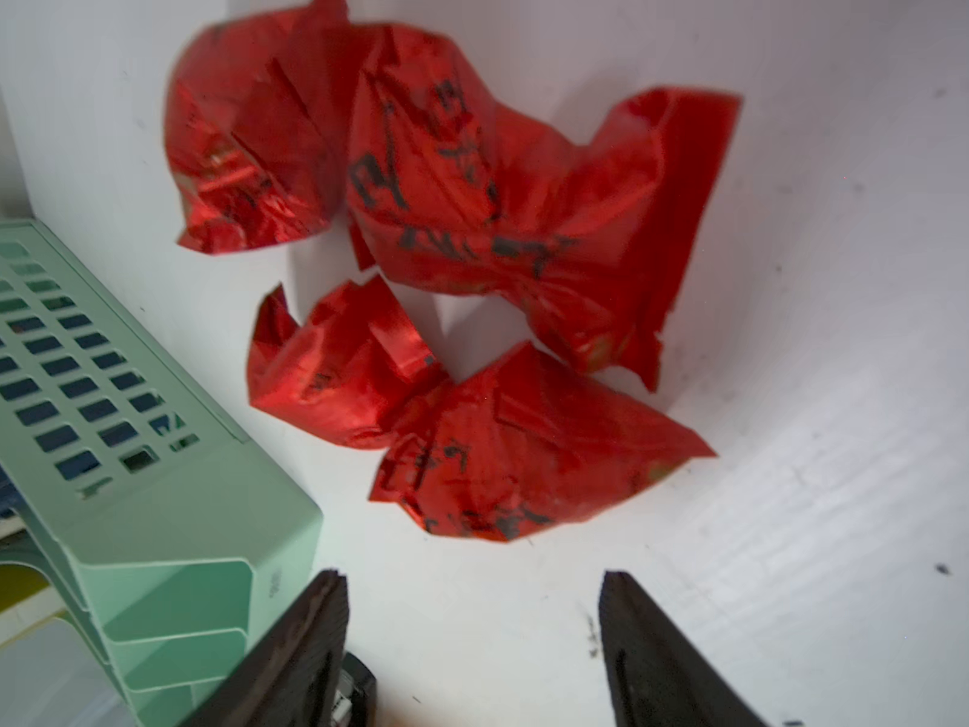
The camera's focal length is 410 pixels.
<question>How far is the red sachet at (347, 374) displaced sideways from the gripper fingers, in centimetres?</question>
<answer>Left: 3.4 cm</answer>
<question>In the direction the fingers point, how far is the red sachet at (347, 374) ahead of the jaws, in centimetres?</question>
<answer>4.2 cm</answer>
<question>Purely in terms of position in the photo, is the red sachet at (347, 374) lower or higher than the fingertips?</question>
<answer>Higher</answer>
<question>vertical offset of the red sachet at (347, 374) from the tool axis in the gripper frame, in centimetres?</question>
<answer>Up: 3.2 cm</answer>
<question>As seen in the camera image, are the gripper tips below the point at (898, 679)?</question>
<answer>No</answer>
